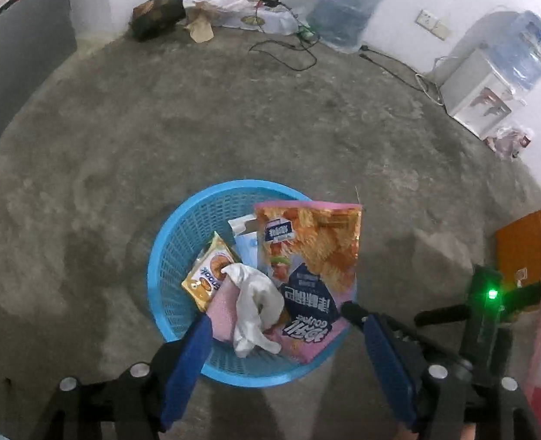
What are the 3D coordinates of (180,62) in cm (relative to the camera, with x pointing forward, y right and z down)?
(73.6, -29.9, -52.8)

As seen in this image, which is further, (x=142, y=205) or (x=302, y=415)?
(x=142, y=205)

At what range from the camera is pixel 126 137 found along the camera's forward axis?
582 millimetres

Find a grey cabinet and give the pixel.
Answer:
[4, 69]

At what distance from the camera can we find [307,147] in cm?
67.9

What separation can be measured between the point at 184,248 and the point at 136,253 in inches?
8.31

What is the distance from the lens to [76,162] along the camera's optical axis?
1.730ft

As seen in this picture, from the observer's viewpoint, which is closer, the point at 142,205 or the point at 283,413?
the point at 283,413

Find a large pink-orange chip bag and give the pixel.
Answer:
[310, 264]

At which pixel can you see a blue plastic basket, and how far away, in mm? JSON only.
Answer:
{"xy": [180, 238], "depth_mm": 319}

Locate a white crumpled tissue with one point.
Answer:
(252, 303)

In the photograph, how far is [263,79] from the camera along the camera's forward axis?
763mm

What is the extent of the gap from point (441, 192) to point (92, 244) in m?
0.988

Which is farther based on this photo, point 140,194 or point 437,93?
point 437,93

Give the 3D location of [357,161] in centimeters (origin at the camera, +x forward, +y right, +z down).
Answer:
(70.4, 23.8, -16.7)

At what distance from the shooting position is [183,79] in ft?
2.301

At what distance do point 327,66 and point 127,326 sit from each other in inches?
40.09

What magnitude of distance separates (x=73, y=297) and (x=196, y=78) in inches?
26.44

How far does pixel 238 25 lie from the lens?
0.870 meters

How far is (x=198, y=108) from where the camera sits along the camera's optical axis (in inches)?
26.00

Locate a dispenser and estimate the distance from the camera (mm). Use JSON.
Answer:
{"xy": [484, 95], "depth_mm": 803}

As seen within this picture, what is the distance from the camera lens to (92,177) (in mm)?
522
